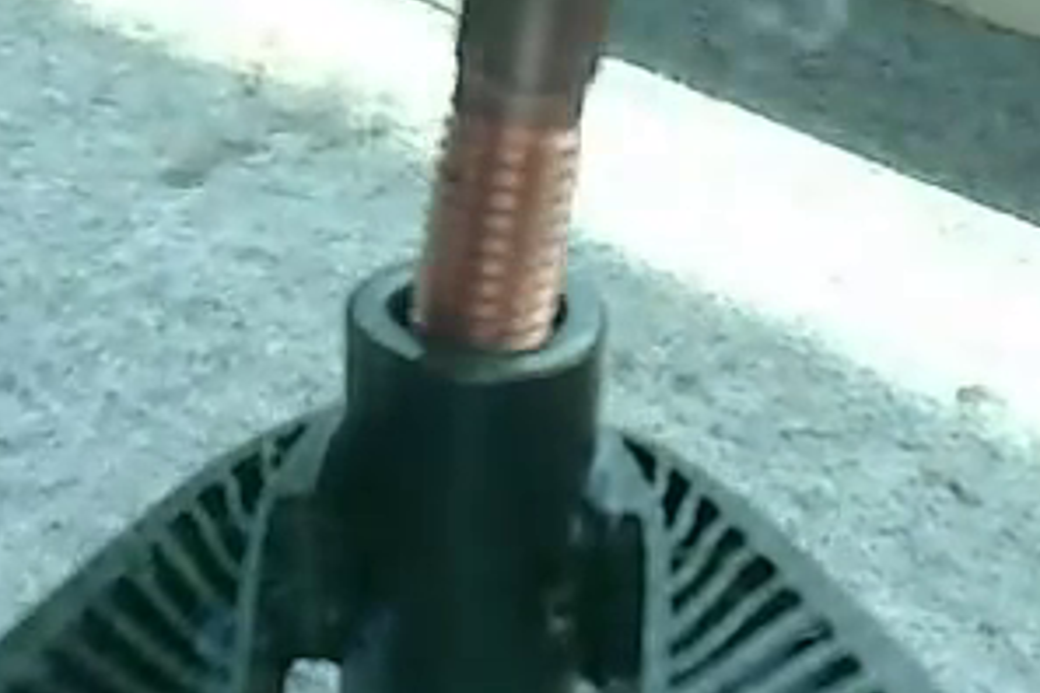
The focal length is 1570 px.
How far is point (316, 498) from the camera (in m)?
0.112
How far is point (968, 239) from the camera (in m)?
0.390
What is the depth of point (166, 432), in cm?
30.9
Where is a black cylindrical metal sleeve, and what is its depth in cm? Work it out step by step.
Position in the image: (453, 484)
Edge pixels: (334, 521), (575, 540)
Apparent span = √((575 − 334)² + (540 − 521)²) = 242 px
Actual span ≈ 1.7 cm
Depth = focal length × actual span ÷ apparent span = 1570 × 1.7 ÷ 242 = 11.0 cm
